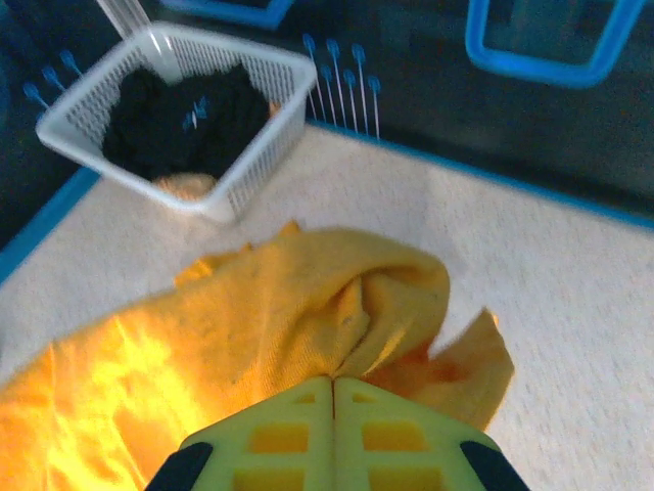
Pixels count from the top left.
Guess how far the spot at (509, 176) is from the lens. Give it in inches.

20.4 inches

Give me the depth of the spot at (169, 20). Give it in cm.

62.2 centimetres

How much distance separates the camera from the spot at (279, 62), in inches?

21.4 inches

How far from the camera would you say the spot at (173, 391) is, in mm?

132 millimetres

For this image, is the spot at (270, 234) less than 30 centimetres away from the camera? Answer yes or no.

no

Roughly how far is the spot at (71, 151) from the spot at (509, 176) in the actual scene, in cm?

58.1 centimetres

